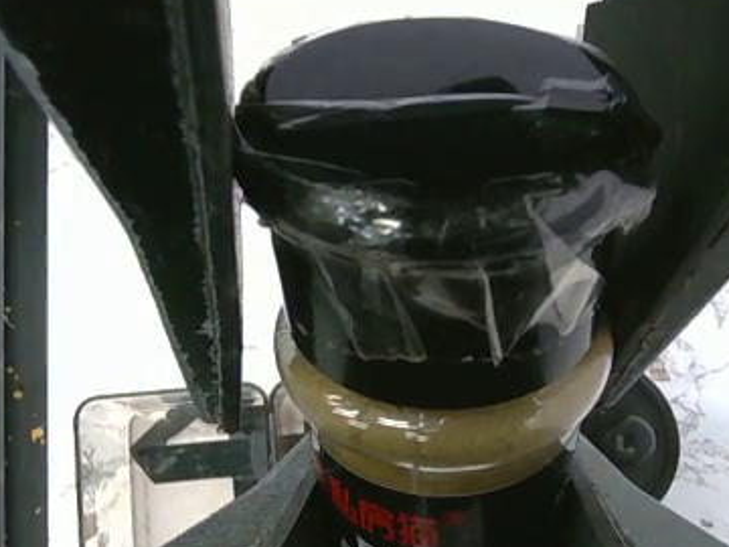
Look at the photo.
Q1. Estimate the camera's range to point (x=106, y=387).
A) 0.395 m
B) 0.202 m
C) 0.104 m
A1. A

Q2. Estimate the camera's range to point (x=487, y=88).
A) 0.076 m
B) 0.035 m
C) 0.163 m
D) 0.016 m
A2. A

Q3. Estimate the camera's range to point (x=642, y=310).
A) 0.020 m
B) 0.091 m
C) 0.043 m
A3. B

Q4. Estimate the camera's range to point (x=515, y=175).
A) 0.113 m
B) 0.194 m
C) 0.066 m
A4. C

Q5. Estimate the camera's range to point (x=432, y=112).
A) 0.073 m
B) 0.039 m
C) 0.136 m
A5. A

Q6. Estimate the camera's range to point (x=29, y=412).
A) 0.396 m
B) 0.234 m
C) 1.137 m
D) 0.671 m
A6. A

